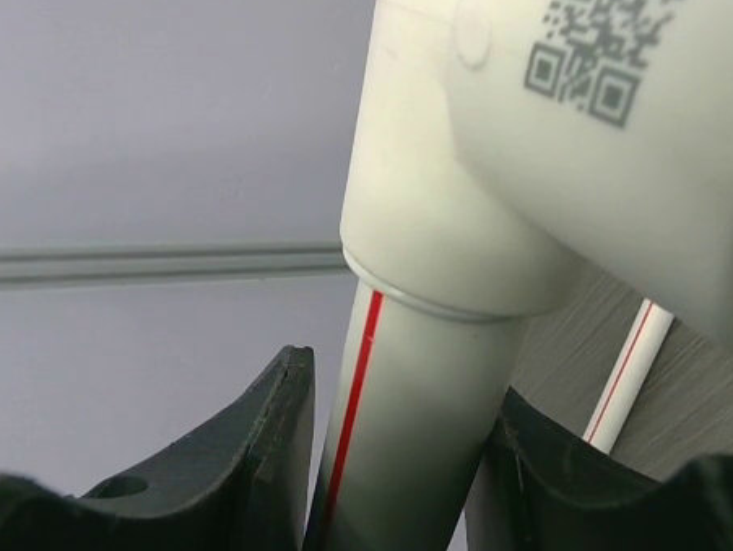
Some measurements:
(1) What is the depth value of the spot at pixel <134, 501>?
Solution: 0.066 m
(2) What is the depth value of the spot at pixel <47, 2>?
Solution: 0.474 m
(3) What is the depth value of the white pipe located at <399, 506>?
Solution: 0.101 m
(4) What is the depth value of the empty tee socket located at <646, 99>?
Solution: 0.051 m
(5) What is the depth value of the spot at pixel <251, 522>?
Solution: 0.077 m
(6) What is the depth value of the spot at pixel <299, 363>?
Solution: 0.124 m
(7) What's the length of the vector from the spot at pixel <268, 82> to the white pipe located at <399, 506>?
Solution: 0.534 m
